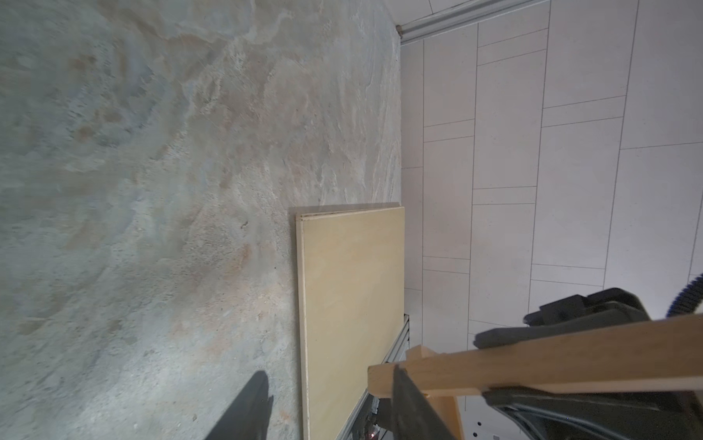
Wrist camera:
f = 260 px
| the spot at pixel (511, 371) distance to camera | 5.3 inches |
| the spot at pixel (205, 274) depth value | 7.3 inches |
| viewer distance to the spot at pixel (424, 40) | 26.7 inches |
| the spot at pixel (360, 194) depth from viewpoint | 17.4 inches |
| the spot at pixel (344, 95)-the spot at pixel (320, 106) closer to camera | the spot at pixel (320, 106) |
